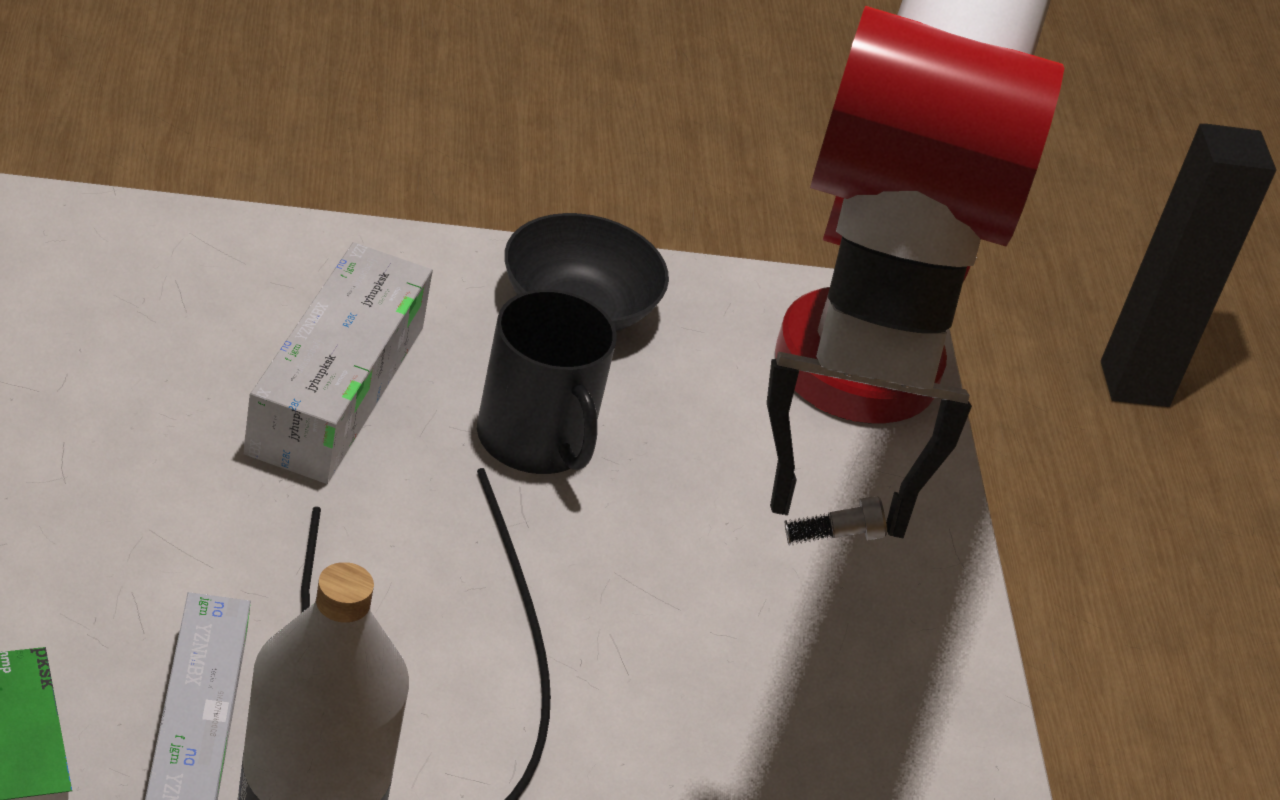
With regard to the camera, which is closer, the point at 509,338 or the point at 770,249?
the point at 509,338

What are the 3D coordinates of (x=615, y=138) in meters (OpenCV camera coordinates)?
(-0.035, -0.374, 3.496)

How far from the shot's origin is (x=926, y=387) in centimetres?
139.4

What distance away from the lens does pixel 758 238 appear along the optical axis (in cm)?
338.6

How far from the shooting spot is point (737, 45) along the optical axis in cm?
373.2

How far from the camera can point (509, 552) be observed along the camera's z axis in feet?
5.891

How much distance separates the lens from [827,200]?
11.421 feet

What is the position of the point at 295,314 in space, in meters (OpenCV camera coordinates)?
(-0.275, -0.068, 1.953)

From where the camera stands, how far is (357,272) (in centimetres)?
190.7

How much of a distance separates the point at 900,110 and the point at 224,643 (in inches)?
24.30

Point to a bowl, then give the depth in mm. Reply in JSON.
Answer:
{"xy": [589, 263], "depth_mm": 2052}

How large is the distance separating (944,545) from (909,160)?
0.625m

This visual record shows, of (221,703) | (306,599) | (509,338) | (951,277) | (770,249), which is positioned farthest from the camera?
(770,249)

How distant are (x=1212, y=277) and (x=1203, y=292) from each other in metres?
0.026

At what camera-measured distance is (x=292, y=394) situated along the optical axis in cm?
179.2

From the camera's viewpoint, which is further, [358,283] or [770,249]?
[770,249]

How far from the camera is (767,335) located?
6.705 ft

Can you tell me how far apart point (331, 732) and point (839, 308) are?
0.369 m
